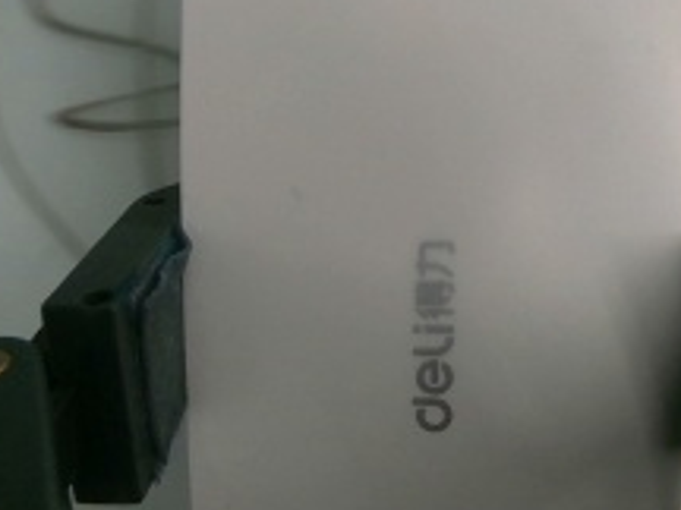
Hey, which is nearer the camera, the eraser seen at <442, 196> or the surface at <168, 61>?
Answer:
eraser seen at <442, 196>
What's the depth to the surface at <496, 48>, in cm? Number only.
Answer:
7.7
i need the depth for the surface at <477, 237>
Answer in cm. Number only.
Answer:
8.0
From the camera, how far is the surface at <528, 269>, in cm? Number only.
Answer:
8.0
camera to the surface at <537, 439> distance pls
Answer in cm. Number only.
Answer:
8.4
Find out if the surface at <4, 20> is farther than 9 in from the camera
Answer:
no
